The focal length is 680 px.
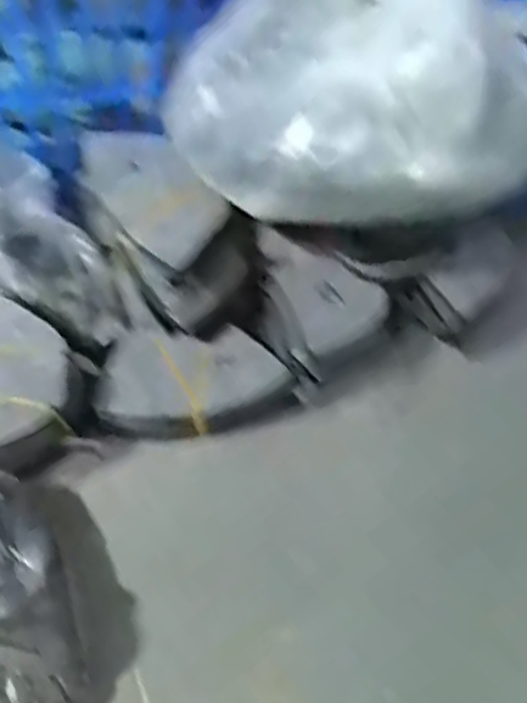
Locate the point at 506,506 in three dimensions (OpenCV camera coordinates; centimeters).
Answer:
(23.5, 15.2, 67.8)

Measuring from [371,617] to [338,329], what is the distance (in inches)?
11.19

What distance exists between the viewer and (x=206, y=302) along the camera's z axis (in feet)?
1.987

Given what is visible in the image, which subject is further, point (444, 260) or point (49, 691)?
point (444, 260)

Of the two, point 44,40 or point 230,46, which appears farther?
point 44,40

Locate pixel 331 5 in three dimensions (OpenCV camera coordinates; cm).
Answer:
(4.5, -24.0, 52.9)

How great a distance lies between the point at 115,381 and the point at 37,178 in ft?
0.668

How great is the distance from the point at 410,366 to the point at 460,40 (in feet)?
0.966

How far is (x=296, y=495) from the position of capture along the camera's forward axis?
0.679 metres

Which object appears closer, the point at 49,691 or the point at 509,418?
the point at 49,691

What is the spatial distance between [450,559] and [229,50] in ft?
1.604

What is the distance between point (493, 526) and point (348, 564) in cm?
14.3

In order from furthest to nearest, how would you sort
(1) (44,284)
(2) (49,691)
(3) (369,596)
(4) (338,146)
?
(3) (369,596) > (1) (44,284) > (4) (338,146) > (2) (49,691)

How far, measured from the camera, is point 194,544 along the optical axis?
661 mm

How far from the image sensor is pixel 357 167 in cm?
51.6

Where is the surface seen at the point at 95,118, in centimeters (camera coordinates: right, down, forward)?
(-17.1, -23.1, 71.2)

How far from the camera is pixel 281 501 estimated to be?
0.677 metres

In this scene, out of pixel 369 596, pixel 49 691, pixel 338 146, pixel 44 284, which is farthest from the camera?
pixel 369 596

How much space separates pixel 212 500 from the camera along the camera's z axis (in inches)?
26.23

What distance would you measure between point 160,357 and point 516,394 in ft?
1.146

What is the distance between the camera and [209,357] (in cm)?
61.7

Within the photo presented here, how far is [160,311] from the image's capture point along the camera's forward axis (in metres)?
0.601

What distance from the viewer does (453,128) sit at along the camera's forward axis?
504mm
